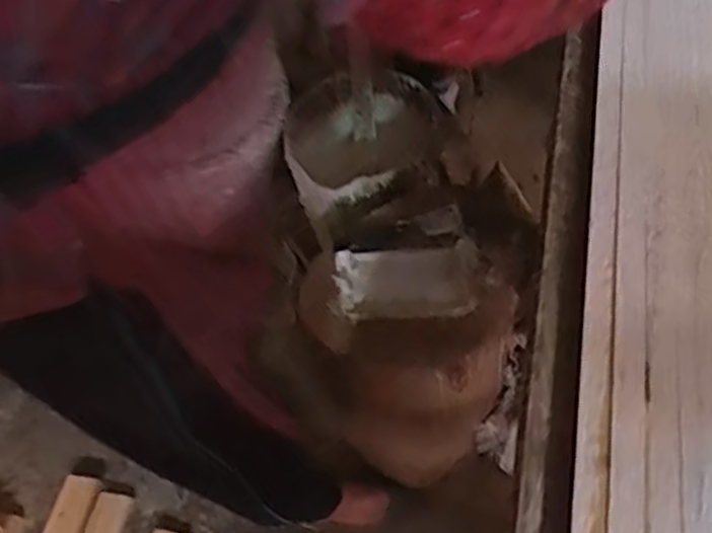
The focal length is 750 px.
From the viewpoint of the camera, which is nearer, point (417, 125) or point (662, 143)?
point (662, 143)

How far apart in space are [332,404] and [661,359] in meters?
0.71

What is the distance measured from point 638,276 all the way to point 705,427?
0.367 feet

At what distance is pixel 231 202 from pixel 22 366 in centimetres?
22.6

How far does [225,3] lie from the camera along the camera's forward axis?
548 mm

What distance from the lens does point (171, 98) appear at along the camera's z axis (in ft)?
1.76

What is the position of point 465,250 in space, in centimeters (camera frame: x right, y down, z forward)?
(15.2, -2.2, 104.8)

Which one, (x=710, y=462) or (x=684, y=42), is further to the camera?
(x=684, y=42)

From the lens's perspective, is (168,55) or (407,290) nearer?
(168,55)

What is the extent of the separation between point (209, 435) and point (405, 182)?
0.57 m

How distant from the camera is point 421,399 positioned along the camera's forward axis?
1.11 metres

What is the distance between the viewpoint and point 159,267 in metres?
0.57

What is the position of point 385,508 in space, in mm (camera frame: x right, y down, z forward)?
(51, 413, 1286)

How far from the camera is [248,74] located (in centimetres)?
57.7

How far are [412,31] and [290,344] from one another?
1.08 metres

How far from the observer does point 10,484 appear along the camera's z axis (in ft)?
4.84

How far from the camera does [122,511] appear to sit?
1.36 meters

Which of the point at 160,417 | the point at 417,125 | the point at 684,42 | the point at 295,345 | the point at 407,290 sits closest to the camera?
the point at 684,42

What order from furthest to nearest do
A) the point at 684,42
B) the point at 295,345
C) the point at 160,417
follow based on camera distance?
the point at 295,345 → the point at 160,417 → the point at 684,42

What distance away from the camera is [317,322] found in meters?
1.07

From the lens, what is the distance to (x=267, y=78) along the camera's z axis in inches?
23.65

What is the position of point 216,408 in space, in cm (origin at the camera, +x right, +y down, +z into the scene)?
(-14.1, 14.4, 76.3)

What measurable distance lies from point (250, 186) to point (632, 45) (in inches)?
13.91
